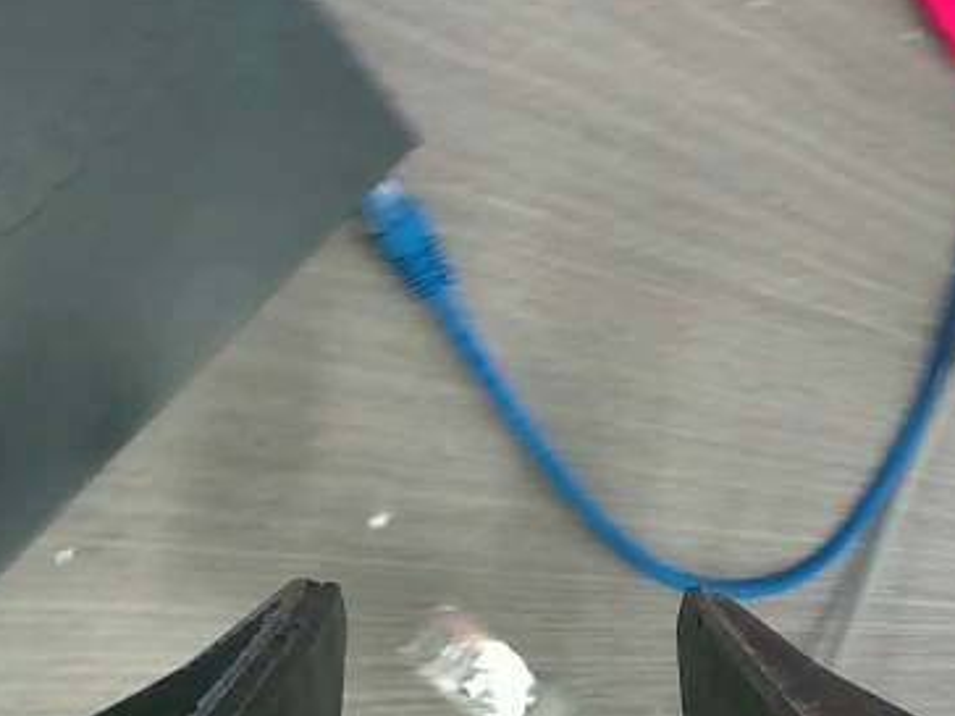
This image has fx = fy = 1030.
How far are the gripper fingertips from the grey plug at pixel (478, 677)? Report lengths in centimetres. Approximately 1.4 cm
